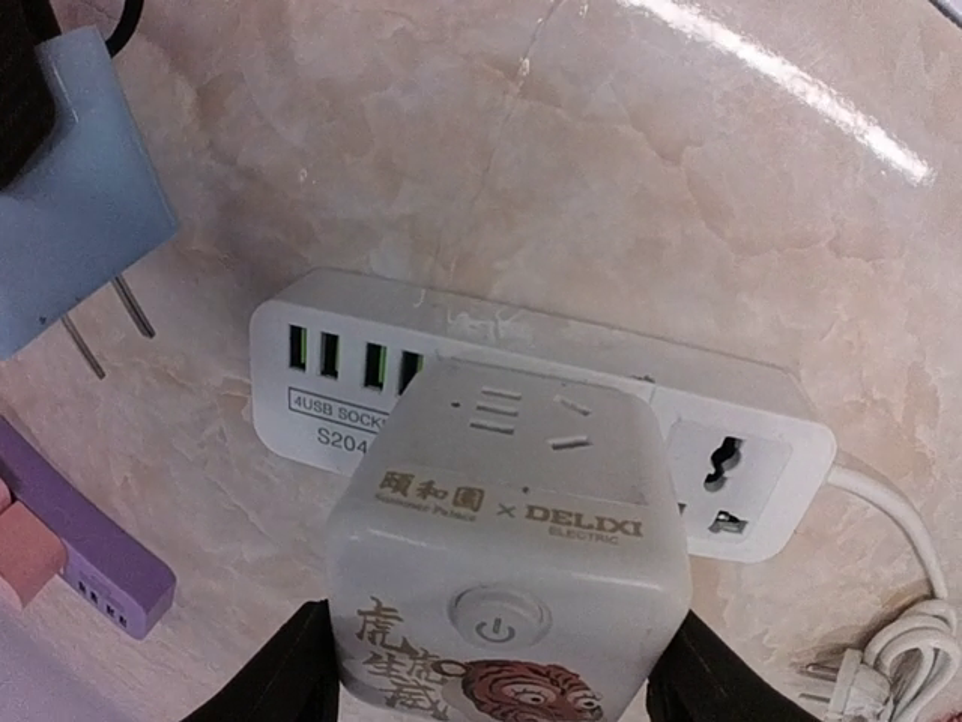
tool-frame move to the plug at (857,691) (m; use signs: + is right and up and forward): +0.15, -0.10, +0.01
